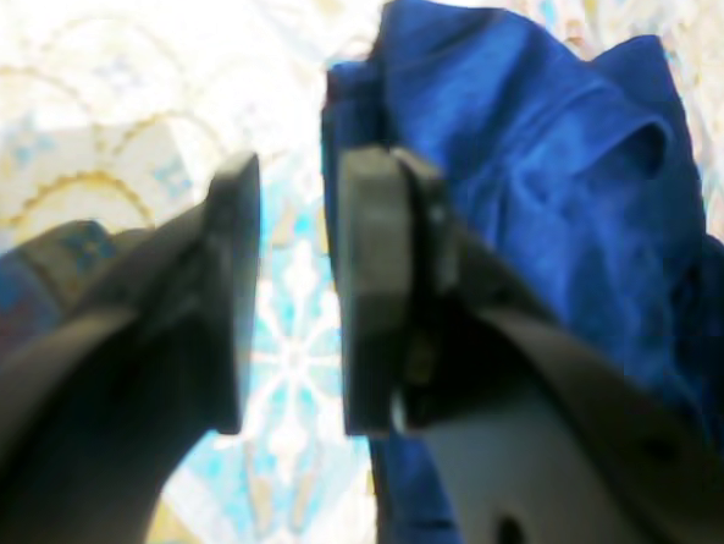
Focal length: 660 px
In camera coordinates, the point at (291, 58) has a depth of 19.2 centimeters.
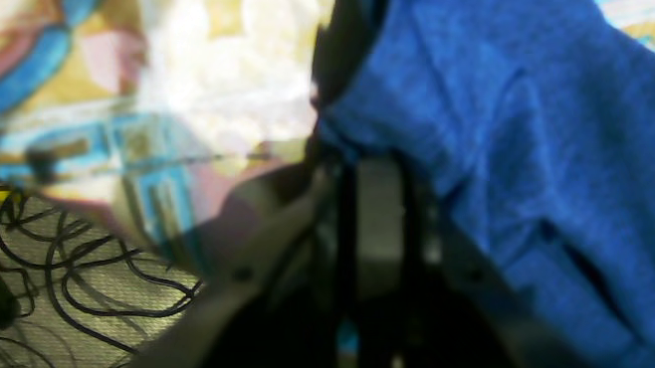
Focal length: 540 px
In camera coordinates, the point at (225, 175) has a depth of 11.3 centimeters.
